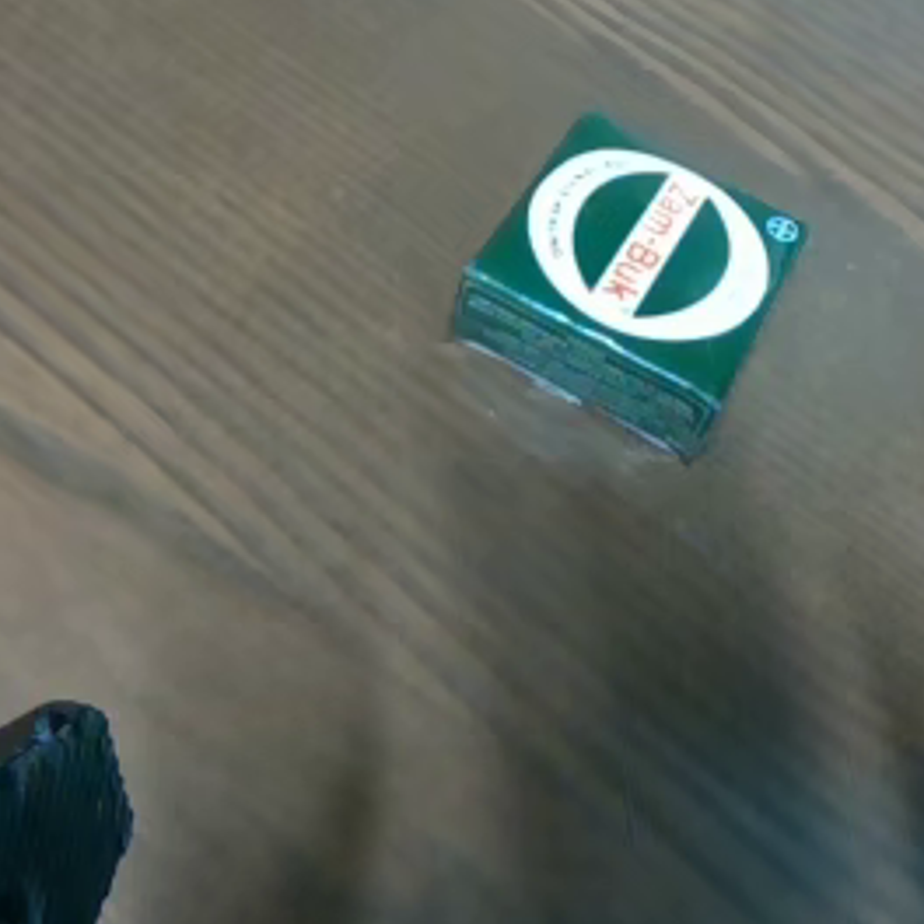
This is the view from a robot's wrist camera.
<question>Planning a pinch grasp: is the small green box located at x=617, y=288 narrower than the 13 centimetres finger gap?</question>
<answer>yes</answer>
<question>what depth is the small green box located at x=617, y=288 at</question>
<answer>approx. 24.7 centimetres</answer>
